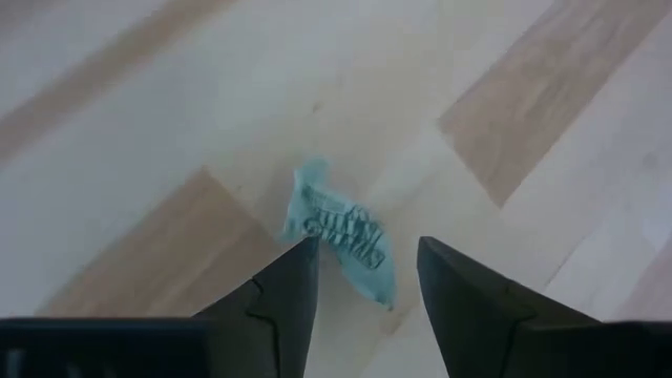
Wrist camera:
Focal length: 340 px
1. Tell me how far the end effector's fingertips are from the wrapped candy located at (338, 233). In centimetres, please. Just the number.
1.1
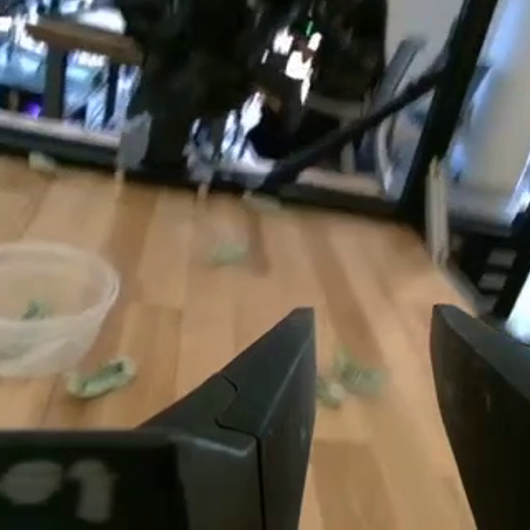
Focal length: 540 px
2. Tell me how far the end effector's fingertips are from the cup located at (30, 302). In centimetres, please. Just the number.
37.0
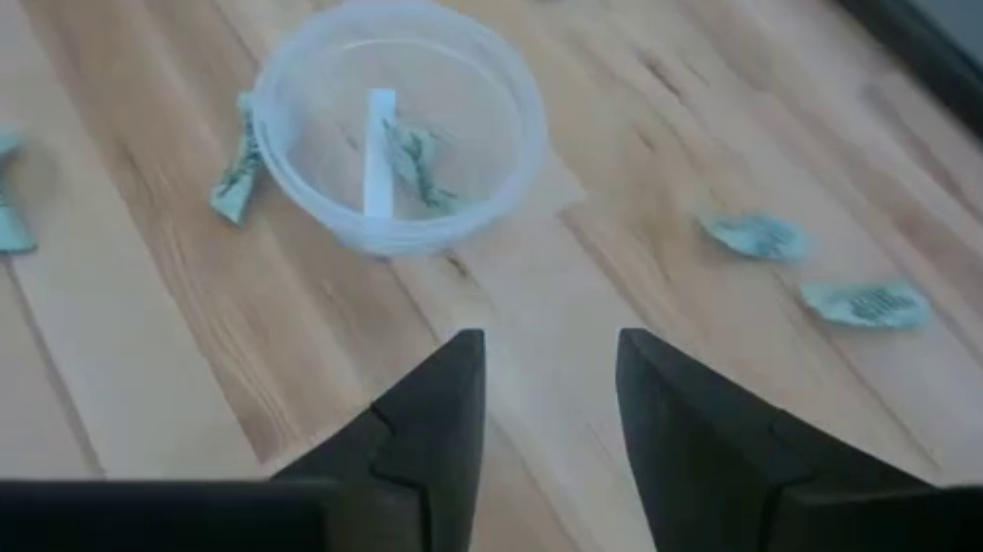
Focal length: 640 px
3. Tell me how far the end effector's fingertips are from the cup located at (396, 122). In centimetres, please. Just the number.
19.6
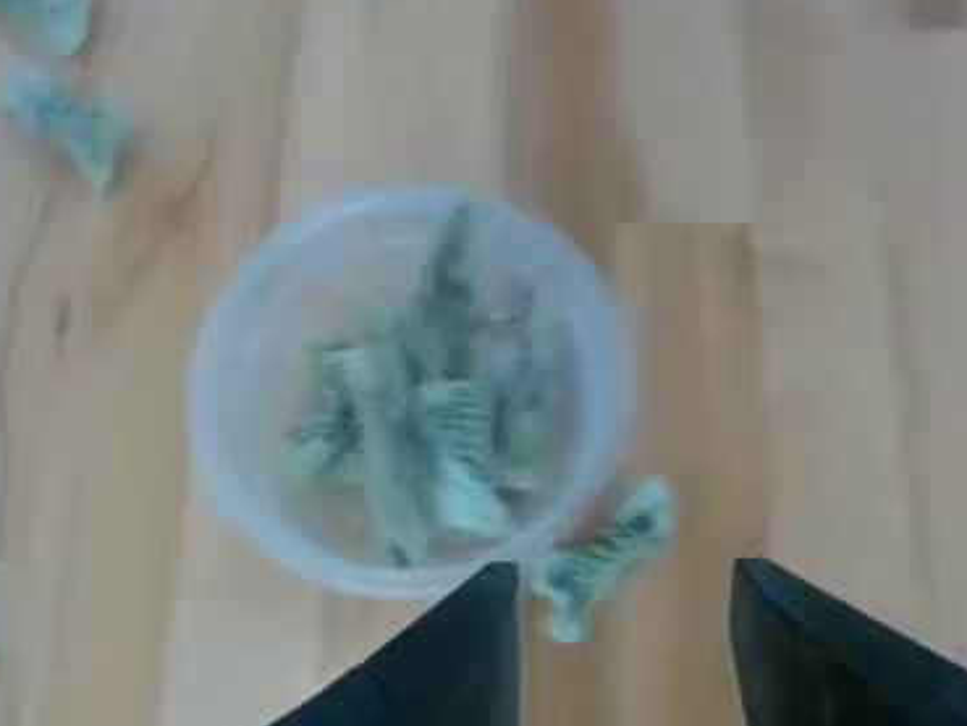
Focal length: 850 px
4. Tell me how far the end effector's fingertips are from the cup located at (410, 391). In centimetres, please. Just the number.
14.4
